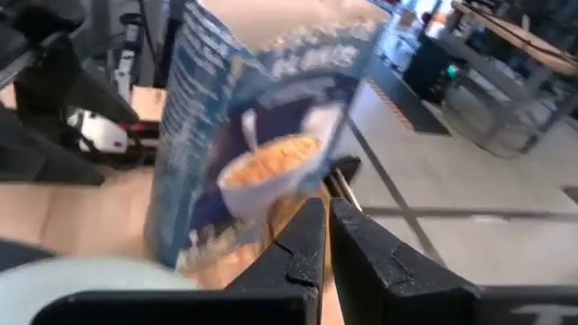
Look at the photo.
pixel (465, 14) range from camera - 3.2 m.
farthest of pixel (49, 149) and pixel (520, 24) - Pixel (520, 24).
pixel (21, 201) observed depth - 0.4 m.
